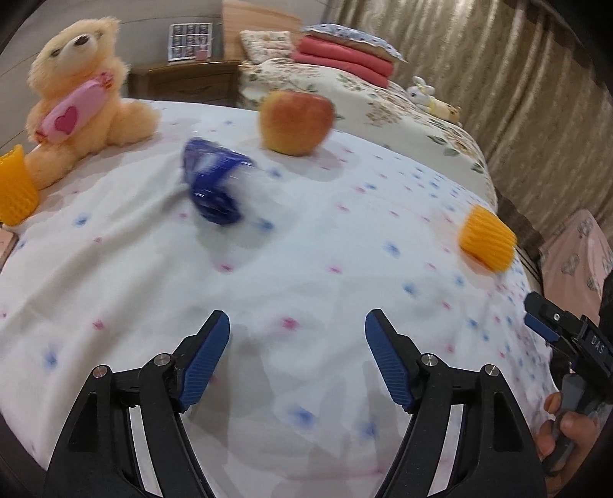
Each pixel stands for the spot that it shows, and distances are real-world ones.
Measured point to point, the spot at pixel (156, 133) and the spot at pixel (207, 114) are 10 centimetres apart.
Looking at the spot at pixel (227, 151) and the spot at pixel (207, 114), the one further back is the spot at pixel (207, 114).
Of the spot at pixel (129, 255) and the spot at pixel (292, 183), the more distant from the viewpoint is the spot at pixel (292, 183).
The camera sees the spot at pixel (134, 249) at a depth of 14 centimetres.
